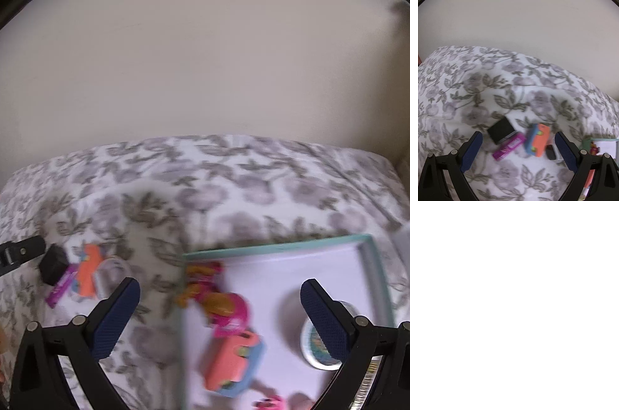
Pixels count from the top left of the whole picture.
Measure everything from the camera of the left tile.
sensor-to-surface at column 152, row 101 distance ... 0.333 m
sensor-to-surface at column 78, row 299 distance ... 0.198 m
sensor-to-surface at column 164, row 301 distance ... 0.192 m
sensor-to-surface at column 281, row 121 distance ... 0.327 m
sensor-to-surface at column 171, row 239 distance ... 0.237 m
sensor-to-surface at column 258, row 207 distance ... 0.249 m
